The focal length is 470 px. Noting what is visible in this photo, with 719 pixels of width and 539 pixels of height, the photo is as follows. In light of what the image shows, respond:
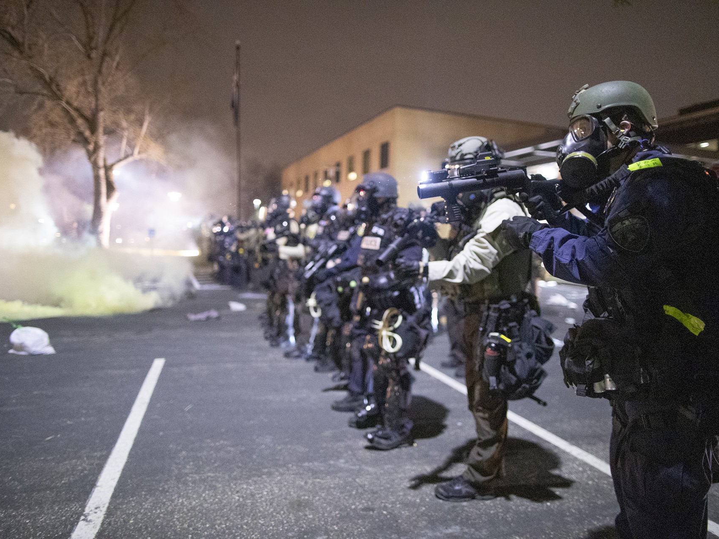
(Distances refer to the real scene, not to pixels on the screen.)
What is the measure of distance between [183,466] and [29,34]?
3.67m

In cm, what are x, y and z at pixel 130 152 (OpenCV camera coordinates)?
(-925, -475, 1923)

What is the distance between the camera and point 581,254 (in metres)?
1.80

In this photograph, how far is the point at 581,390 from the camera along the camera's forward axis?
196 cm

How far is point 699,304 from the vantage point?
5.47 feet

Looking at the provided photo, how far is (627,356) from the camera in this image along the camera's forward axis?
69.9 inches

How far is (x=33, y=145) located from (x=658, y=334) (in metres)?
8.72

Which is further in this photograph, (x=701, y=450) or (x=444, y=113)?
(x=444, y=113)

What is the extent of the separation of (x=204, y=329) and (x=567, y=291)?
40.7 feet

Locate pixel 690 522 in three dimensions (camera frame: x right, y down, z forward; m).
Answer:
(1.19, 0.91, 1.69)

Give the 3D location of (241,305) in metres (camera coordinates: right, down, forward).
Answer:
(-2.96, 0.92, 11.96)

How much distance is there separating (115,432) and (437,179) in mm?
3419

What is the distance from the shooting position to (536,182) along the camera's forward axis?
2.15 m

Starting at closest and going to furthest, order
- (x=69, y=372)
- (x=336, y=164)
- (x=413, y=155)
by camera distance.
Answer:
(x=69, y=372) < (x=413, y=155) < (x=336, y=164)

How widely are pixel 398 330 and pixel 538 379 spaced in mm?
1203

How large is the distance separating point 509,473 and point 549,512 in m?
0.54

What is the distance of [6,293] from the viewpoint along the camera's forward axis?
11.2 ft

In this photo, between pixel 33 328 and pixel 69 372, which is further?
pixel 69 372

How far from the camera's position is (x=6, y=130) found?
3.85 metres

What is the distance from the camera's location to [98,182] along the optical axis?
16.6 meters

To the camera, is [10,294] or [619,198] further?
[10,294]

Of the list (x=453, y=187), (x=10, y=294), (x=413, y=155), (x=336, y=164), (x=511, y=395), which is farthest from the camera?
(x=336, y=164)

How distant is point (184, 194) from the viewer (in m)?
24.2
